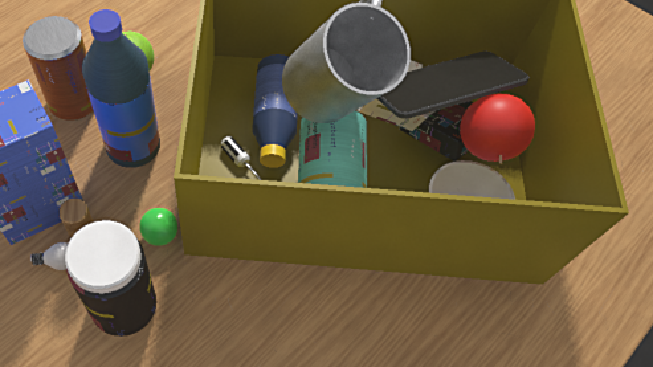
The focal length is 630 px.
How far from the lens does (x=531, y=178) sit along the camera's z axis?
78.1 cm

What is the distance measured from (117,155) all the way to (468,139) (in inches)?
15.72

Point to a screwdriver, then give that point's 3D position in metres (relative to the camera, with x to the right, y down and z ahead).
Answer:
(237, 154), at (-0.106, -0.035, 0.745)

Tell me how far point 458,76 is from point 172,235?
0.36 meters

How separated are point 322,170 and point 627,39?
54.2 centimetres

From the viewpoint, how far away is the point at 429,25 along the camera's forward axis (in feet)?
2.64

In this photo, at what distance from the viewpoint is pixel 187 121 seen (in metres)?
0.58

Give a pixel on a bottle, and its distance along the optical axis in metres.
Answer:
[121,93], 0.621 metres

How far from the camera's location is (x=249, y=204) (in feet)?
1.94

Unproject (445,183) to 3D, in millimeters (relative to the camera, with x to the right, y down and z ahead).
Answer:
(138, 0, 774)

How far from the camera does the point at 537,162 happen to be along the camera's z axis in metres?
0.77

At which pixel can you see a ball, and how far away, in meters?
(158, 227), 0.662 meters

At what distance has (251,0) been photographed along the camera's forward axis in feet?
2.50

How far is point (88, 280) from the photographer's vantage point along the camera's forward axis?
521 millimetres

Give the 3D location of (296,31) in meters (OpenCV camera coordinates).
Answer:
(-0.040, -0.194, 0.808)

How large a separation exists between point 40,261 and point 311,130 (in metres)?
0.33

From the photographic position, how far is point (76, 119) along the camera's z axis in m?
0.76
